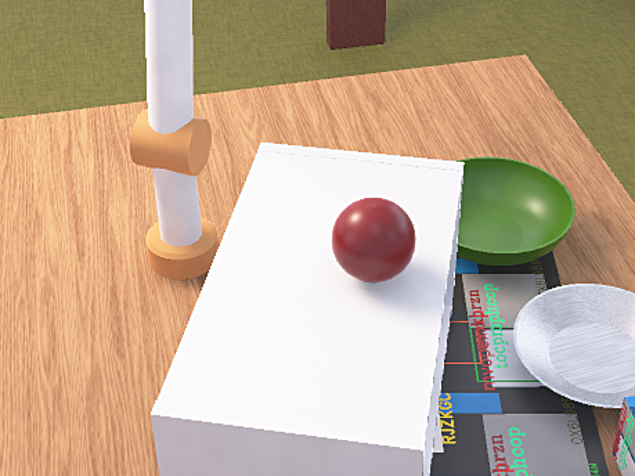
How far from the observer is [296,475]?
788mm

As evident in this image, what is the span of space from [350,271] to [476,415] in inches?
9.19

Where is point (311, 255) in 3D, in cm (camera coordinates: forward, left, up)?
(90.4, 0.4, -1.4)

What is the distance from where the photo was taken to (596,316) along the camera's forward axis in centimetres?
108.9

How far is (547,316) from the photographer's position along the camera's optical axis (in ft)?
3.550

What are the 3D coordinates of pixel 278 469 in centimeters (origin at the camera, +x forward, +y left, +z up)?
(78.8, 2.7, -16.2)

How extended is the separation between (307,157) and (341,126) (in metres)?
0.367

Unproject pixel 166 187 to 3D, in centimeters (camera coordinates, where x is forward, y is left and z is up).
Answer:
(109.2, 14.8, 5.0)

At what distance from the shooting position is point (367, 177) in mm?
985

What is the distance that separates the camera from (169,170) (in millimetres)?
1079

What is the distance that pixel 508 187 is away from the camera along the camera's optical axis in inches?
48.57

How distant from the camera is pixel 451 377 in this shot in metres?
1.040

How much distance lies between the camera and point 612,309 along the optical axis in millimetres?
1089

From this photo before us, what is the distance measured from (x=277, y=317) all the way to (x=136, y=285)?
1.107 ft

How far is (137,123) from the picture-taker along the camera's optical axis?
3.494 ft
